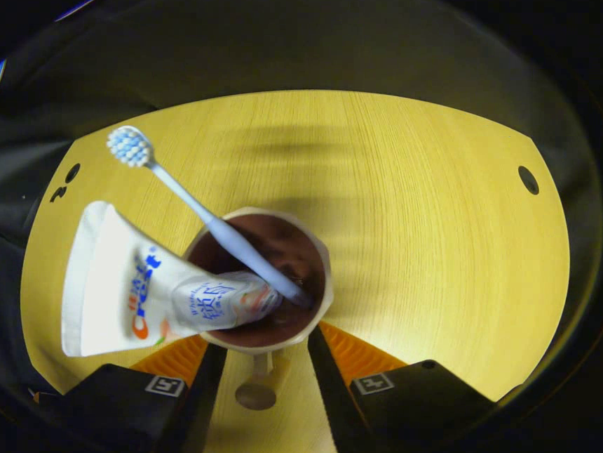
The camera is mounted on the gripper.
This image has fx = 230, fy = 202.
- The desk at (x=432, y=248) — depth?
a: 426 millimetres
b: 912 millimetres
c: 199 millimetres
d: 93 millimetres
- c
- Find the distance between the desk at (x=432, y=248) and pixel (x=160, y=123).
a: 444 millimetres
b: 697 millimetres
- a
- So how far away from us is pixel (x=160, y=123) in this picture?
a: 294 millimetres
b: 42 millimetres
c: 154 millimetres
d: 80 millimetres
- a
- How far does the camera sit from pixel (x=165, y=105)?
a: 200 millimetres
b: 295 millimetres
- b
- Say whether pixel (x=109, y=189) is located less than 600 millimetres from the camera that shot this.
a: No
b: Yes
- b
